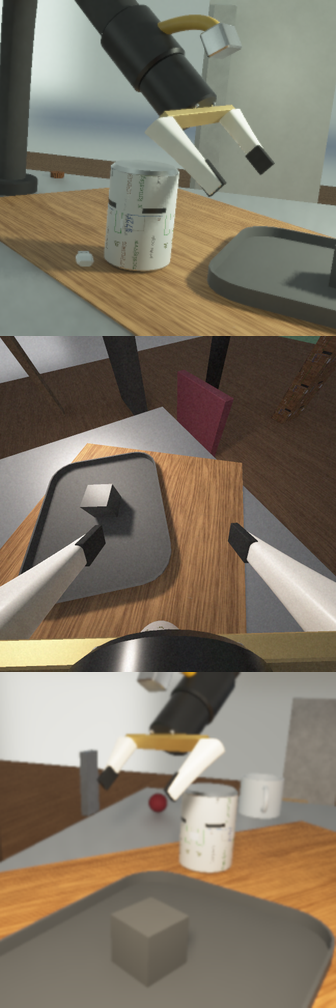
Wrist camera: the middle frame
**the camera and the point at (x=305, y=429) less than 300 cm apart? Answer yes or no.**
yes

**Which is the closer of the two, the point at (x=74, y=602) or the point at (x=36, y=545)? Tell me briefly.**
The point at (x=74, y=602) is closer to the camera.

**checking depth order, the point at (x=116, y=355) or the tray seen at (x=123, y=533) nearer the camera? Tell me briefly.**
The tray seen at (x=123, y=533), I think.

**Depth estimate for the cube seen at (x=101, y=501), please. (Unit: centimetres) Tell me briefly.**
21.4 cm or so.

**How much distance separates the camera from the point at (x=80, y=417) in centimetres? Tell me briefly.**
It's about 171.1 cm away.

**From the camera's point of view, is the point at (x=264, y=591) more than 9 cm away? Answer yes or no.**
yes

